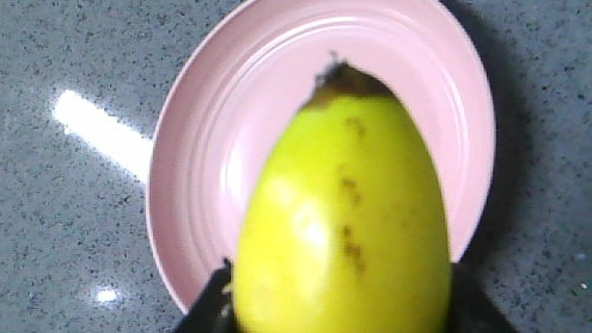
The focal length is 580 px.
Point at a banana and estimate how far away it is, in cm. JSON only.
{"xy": [342, 280], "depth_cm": 7.8}
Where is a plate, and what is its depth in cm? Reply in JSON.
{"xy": [236, 94], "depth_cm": 34.3}
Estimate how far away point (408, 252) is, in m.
0.080
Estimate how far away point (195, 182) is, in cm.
33.7
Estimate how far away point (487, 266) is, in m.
0.253
